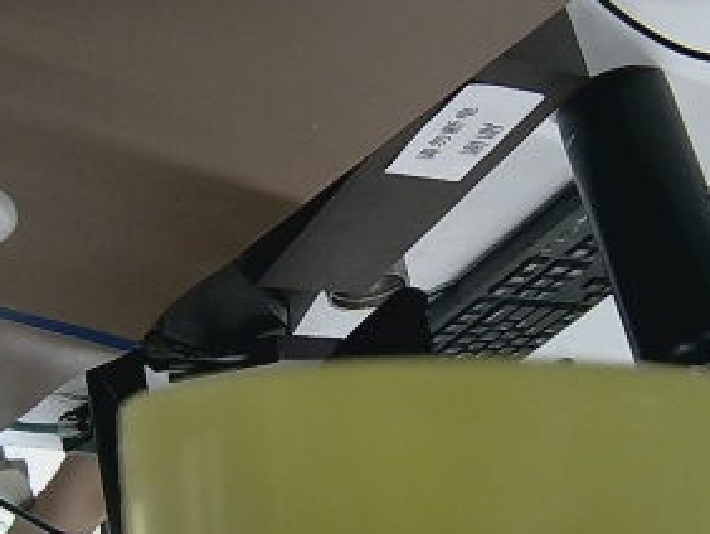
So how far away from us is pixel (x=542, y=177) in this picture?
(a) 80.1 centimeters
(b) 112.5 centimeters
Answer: a
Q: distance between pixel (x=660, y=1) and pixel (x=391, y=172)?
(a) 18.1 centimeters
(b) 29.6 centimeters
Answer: a
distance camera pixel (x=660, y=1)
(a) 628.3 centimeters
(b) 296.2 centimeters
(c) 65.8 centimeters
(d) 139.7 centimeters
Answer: c
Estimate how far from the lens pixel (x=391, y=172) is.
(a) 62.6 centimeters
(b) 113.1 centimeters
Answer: a
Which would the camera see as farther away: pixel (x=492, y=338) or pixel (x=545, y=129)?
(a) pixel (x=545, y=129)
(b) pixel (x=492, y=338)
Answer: b
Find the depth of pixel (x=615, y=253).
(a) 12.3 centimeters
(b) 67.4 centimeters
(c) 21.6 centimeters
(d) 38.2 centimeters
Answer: b
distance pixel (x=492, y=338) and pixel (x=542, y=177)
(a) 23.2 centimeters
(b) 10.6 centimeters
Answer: a
